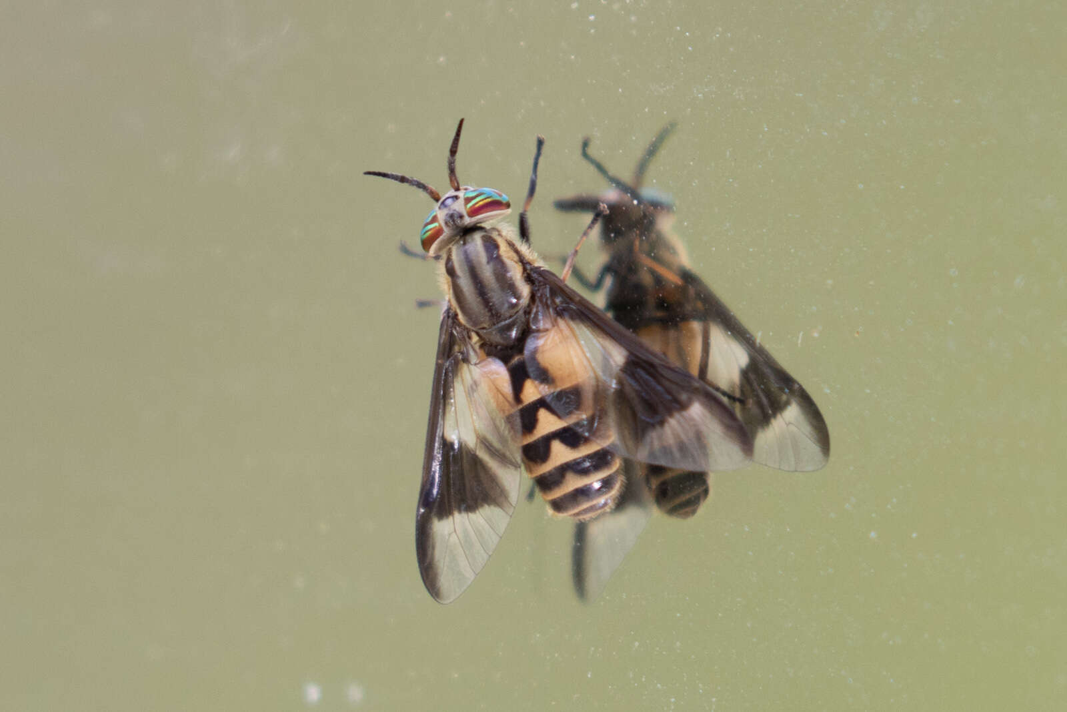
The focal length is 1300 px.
Estimate the physical length of the deer fly at (537, 389) from the picture.
=> Around 1 cm
If I'm looking through this camera, how far away is the deer fly at (537, 389)?
=> Around 3 cm
